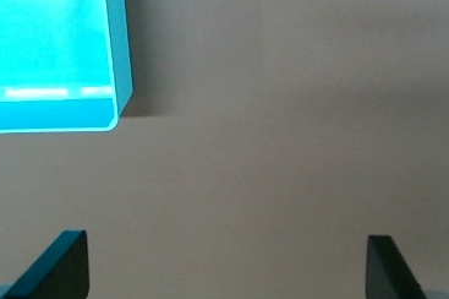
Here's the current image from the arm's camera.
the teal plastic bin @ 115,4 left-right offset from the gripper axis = 14.9 cm to the left
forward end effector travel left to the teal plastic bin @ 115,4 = 37.5 cm
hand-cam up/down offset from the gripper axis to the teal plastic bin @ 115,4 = 11.7 cm up
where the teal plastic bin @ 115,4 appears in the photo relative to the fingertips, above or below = above
